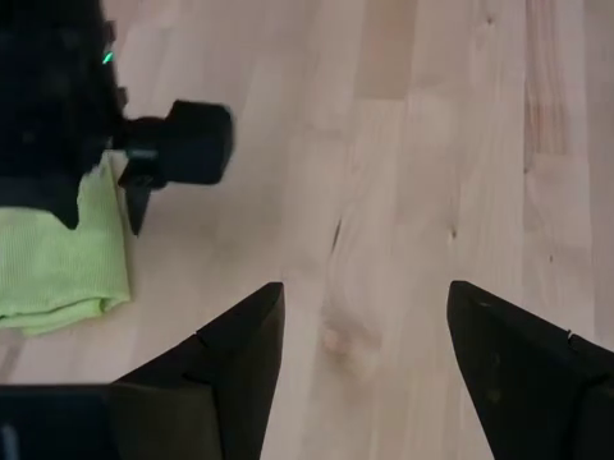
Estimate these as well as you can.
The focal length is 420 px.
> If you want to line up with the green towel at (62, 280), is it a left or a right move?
left
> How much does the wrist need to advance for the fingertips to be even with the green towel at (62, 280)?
7.6 inches
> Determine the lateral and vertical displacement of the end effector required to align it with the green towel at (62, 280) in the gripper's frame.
left 8.6 inches / down 3.5 inches
